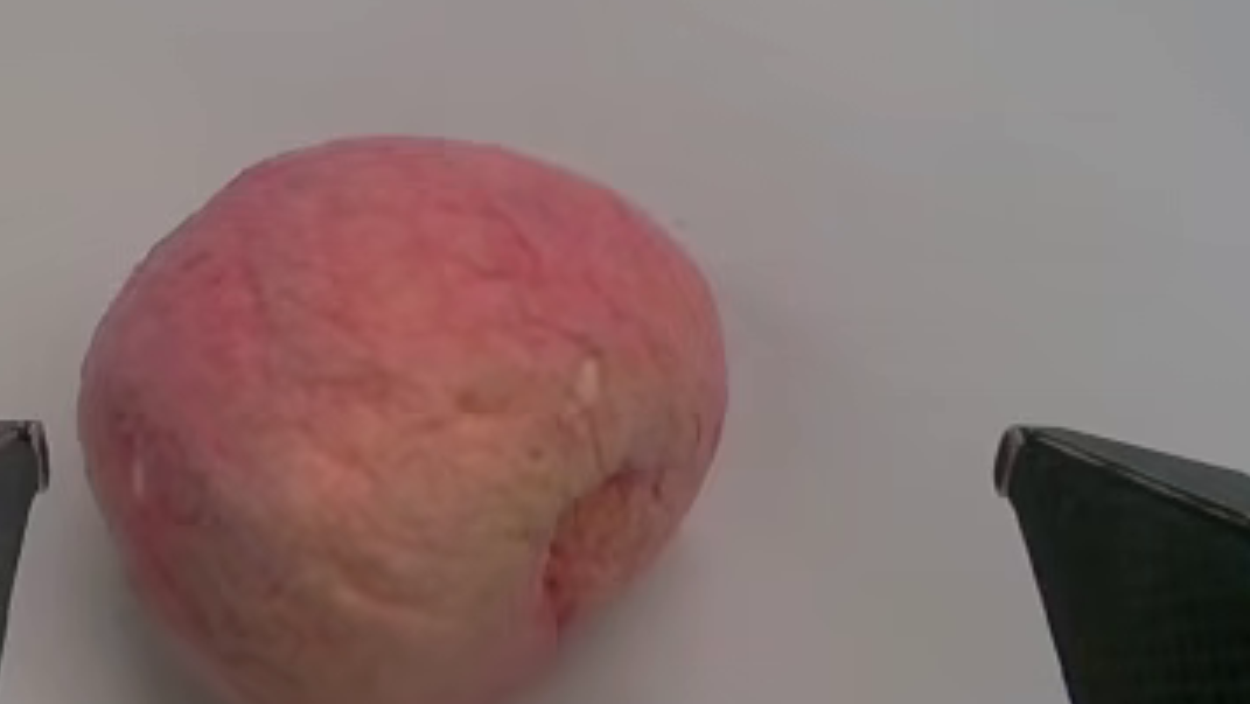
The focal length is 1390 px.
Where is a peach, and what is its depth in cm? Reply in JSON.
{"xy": [400, 401], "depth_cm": 11.8}
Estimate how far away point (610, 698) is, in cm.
14.6
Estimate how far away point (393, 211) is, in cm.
12.6
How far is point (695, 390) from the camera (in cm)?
13.1
